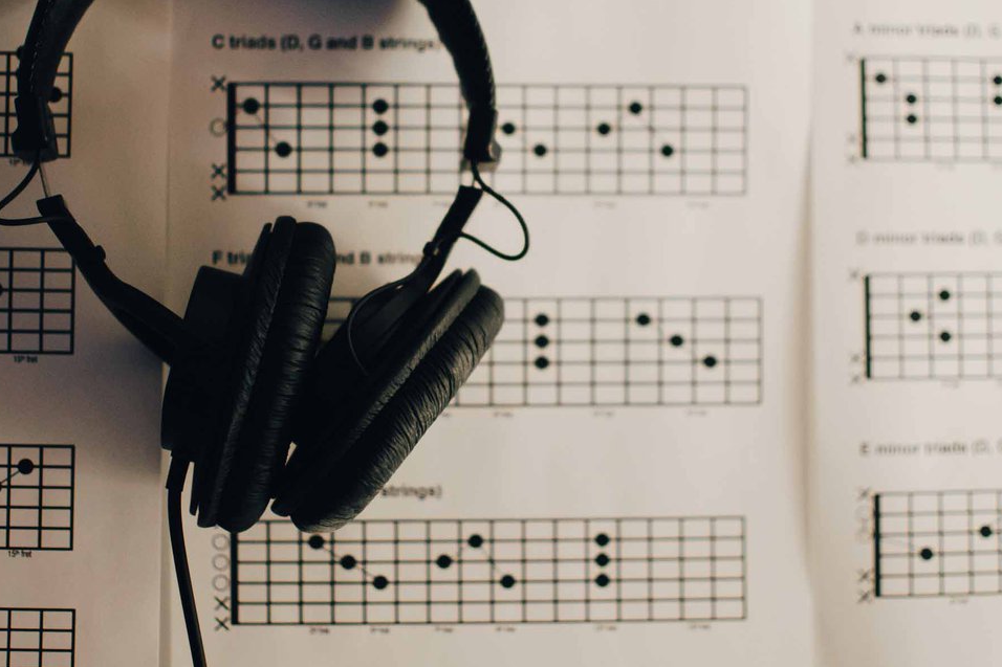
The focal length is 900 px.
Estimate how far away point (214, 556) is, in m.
0.360
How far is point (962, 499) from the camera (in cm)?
37.5
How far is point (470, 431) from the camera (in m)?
0.366
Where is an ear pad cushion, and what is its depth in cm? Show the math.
Location: (279, 376)
Edges: (236, 529), (320, 226)
Apparent size = sqrt((320 - 236)^2 + (529 - 226)^2) = 314 px
Actual size: about 9.9 cm
Depth = focal length * actual size / apparent size = 900 * 9.9 / 314 = 28.4 cm
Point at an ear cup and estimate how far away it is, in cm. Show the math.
Location: (392, 409)
Edges: (298, 525), (492, 291)
Apparent size = sqrt((492 - 298)^2 + (525 - 291)^2) = 304 px
Actual size: about 9.5 cm
Depth = focal length * actual size / apparent size = 900 * 9.5 / 304 = 28.1 cm
